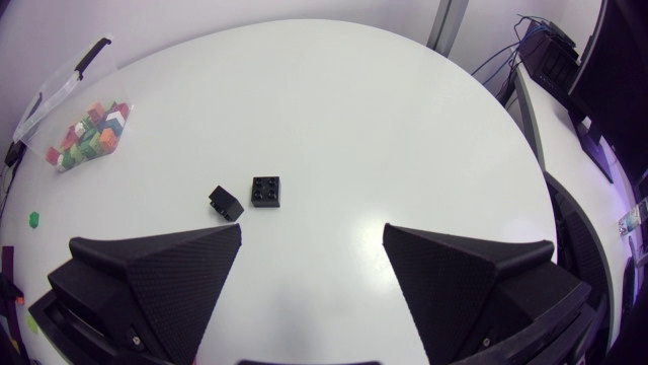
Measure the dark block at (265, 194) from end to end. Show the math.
Real size ~ 3.5 cm
Edges: (265, 176), (265, 207)
Apparent size = 207 - 176 = 31 px
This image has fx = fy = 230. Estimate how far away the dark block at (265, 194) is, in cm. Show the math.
Distance from the camera = focal length * real size / apparent size = 230 * 3.5 / 31 = 26.0 cm
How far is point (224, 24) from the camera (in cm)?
53.6
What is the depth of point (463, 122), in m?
0.352
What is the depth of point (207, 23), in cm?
51.3
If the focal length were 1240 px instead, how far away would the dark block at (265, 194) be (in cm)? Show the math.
Distance from the camera = focal length * real size / apparent size = 1240 * 3.5 / 31 = 140.0 cm
